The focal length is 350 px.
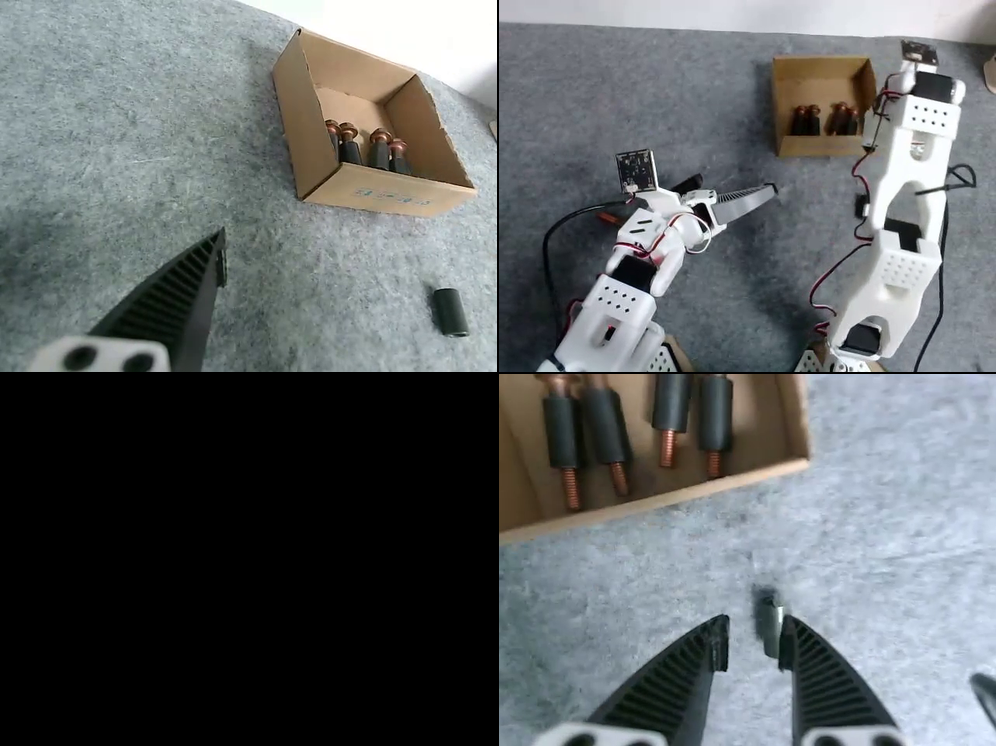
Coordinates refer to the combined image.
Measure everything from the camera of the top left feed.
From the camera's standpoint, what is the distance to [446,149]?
332mm

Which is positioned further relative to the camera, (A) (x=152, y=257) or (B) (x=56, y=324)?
(A) (x=152, y=257)

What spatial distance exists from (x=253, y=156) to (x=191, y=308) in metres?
0.20

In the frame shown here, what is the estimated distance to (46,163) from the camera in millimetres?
205

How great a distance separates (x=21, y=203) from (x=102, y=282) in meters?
0.06

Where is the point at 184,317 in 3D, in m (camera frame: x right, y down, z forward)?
(-0.017, 0.034, 0.090)

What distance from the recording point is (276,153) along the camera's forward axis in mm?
293

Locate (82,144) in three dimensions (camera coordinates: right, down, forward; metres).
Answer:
(-0.104, -0.026, 0.221)

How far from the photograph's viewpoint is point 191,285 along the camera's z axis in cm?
10.2

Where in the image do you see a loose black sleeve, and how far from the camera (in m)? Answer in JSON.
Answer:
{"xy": [449, 311], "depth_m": 0.270}

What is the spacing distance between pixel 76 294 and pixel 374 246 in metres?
0.22

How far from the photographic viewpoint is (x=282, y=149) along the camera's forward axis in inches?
11.77

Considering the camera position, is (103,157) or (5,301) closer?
(5,301)

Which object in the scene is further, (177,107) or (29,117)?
(177,107)

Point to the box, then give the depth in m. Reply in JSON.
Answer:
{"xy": [372, 193], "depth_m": 0.276}

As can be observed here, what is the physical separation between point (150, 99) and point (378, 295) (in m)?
0.22

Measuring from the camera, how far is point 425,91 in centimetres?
36.3

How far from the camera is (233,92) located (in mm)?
310

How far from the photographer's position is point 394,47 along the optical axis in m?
0.46
